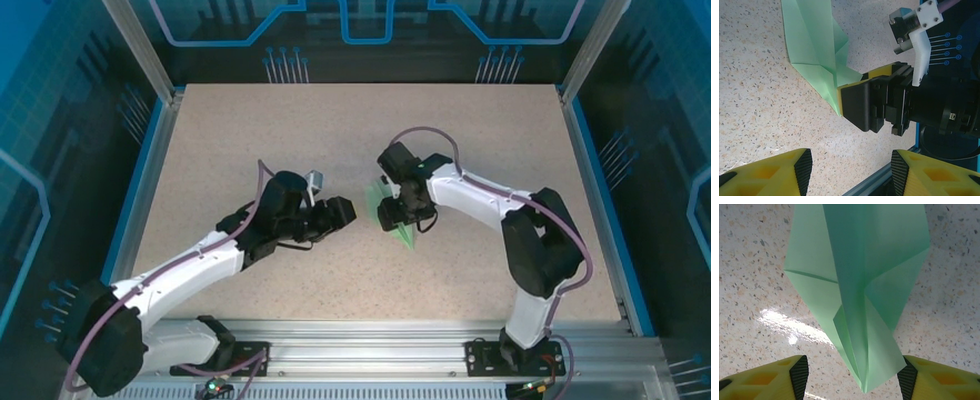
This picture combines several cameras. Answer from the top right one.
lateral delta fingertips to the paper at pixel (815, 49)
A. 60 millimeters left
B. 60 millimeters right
A. 60 millimeters left
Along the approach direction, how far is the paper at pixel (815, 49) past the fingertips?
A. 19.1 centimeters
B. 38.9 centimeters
A. 19.1 centimeters
